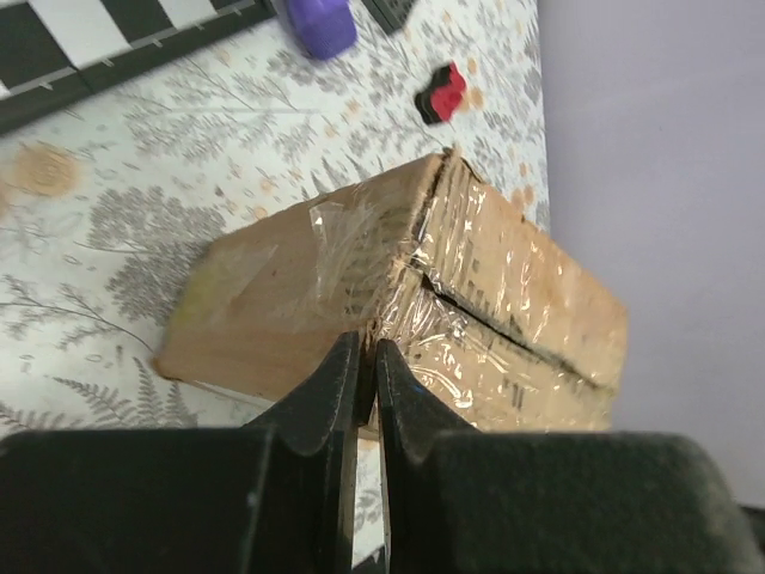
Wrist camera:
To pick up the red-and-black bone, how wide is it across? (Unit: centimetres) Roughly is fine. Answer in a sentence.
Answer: For the red-and-black bone, the width is 4cm.
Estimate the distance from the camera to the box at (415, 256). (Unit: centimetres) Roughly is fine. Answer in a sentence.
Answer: The box at (415, 256) lies at roughly 15cm from the camera.
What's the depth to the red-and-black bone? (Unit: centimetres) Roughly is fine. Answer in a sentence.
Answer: The red-and-black bone sits 50cm from the camera.
